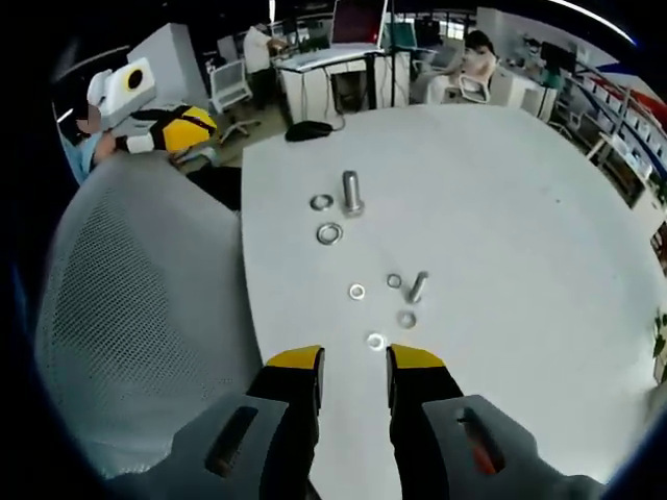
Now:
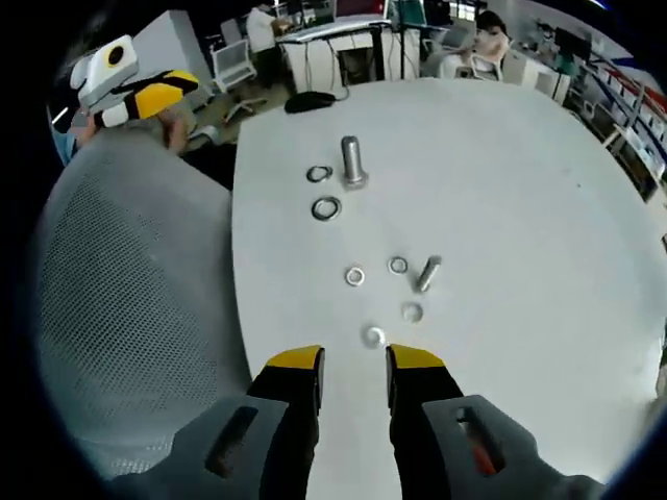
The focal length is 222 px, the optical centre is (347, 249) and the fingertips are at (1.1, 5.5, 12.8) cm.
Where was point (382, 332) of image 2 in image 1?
[382, 338]
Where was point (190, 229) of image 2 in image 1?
[201, 248]
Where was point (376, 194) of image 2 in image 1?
[373, 220]
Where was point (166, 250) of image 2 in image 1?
[178, 266]
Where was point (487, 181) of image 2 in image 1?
[472, 205]
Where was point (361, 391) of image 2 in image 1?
[363, 389]
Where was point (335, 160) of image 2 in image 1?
[335, 190]
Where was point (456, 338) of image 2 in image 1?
[446, 340]
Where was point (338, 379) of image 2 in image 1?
[339, 380]
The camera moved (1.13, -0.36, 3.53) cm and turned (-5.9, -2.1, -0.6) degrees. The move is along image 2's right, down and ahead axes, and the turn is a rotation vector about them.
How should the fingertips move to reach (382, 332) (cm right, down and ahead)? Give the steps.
Match in image 1: (382, 338)
Lens distortion: too large to triangulate
Depth ~ 18.3 cm
Right of the camera ~ 3.1 cm
Down from the camera ~ 7.3 cm
From the fingertips = (right, down, depth) - fingertips = (3.1, 7.3, 18.3) - (1.1, 5.5, 12.8) = (2.0, 1.8, 5.5) cm
Between the fingers? no
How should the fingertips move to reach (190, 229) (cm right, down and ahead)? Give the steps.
Match in image 1: (201, 248)
Lens distortion: too large to triangulate
Depth ~ 22.1 cm
Right of the camera ~ -19.3 cm
Down from the camera ~ -2.4 cm
From the fingertips = (right, down, depth) - fingertips = (-19.3, -2.4, 22.1) - (1.1, 5.5, 12.8) = (-20.4, -7.9, 9.3) cm
Between the fingers? no
